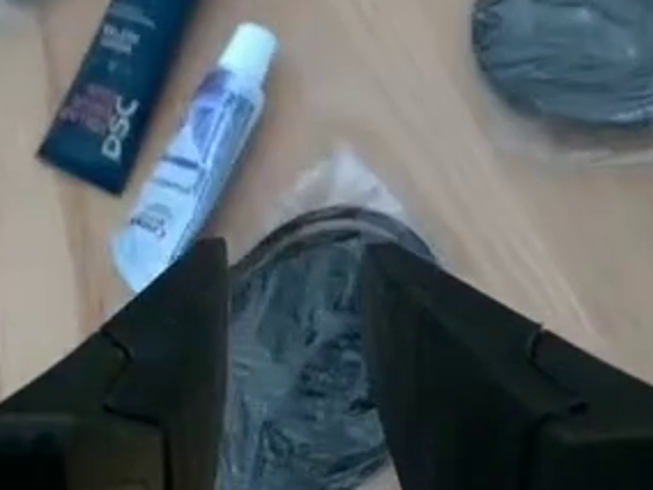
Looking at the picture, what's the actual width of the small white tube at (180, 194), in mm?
about 23 mm

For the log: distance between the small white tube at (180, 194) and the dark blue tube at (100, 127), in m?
about 0.055 m

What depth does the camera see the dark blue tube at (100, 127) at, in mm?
about 285 mm

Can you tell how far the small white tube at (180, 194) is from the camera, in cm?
about 24.7 cm

